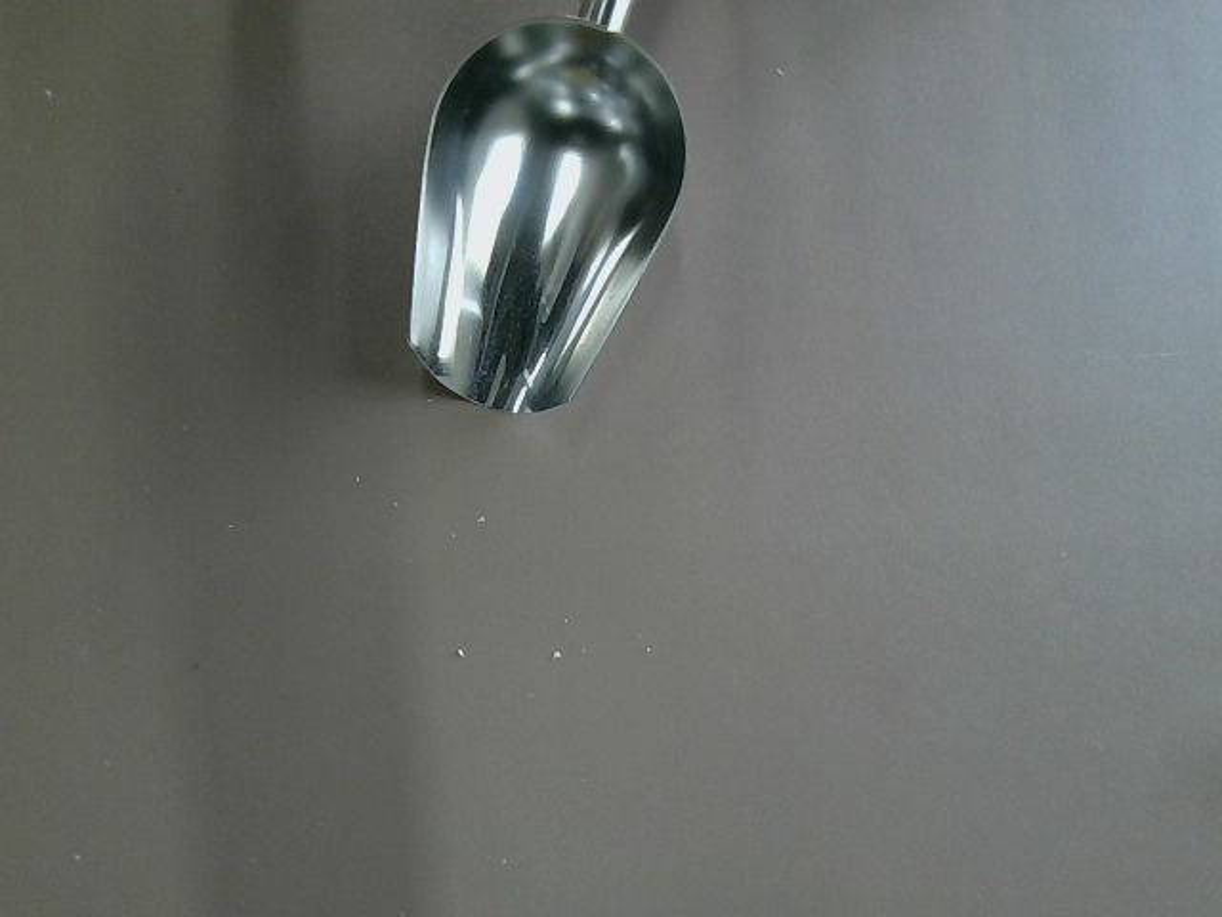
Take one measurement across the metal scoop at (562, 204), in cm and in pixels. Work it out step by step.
Actual size ≈ 9.2 cm
Edges: (422, 187), (667, 218)
Apparent size = √((667 - 422)² + (218 - 187)²) = 247 px
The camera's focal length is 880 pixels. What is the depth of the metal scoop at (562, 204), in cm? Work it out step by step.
Depth = focal length × actual size / apparent size = 880 × 9.2 / 247 = 32.8 cm
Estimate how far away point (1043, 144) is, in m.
0.381
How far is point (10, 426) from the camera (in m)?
0.352
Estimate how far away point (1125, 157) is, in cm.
38.3
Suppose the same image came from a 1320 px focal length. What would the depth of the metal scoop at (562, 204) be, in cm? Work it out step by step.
Depth = focal length × actual size / apparent size = 1320 × 9.2 / 247 = 49.2 cm
